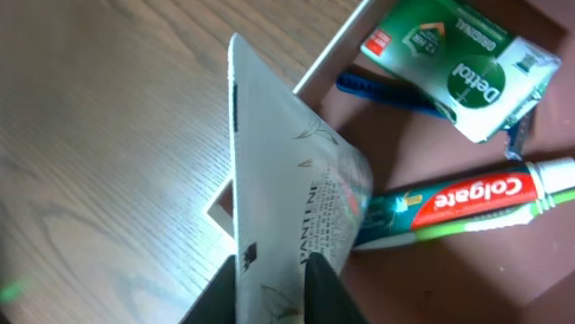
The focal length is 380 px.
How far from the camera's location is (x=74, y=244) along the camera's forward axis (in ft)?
1.21

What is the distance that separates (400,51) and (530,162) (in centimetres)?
10.7

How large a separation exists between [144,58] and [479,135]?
247 millimetres

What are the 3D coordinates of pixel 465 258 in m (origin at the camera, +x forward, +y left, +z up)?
(0.260, -0.118, -0.064)

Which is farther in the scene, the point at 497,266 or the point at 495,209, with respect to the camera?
the point at 497,266

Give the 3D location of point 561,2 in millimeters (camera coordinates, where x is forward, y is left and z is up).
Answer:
(208, -150, 87)

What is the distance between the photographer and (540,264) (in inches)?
9.75

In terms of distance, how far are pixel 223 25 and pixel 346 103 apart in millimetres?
107

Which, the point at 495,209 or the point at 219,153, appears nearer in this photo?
the point at 495,209

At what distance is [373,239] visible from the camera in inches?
10.27

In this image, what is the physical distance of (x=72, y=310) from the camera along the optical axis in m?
0.39

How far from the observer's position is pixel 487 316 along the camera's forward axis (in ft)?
0.87

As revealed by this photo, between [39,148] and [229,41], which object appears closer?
[229,41]

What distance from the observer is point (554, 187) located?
21.6cm

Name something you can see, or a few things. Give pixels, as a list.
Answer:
- tube (285, 215)

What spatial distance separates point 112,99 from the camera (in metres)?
0.32

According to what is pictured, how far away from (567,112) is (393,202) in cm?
11.2

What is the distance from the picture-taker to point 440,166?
25.1 centimetres
